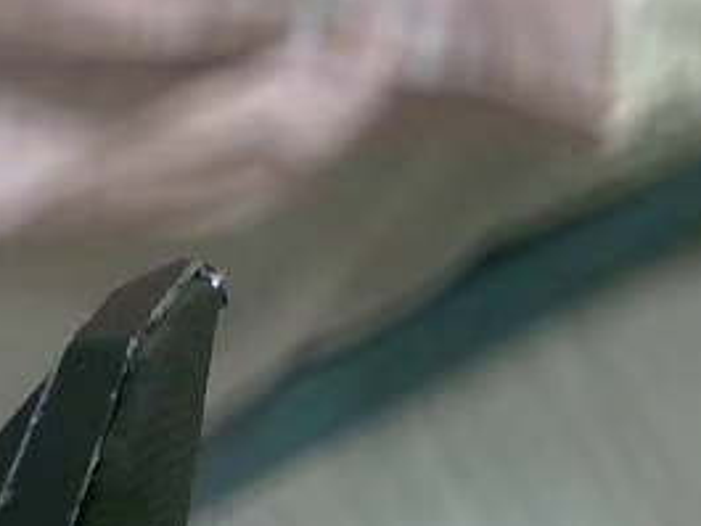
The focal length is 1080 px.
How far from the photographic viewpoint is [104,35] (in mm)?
350

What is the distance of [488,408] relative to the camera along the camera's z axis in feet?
2.64

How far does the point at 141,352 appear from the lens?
8.9 cm

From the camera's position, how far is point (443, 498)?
30.19 inches

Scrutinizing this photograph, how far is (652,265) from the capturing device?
857 millimetres

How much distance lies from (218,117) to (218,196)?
0.114ft

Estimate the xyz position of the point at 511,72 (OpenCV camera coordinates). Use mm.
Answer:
(55, -65, 363)

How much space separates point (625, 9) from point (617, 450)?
0.46 meters

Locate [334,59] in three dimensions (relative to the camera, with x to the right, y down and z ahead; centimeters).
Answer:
(-0.5, -6.6, 34.5)

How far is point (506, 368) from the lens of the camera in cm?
82.1

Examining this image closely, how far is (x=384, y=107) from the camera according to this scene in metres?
0.36

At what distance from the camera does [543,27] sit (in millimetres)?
347

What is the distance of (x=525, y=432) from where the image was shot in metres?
0.80

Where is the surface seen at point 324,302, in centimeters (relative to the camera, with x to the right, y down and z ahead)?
(-1.3, 1.9, 55.5)
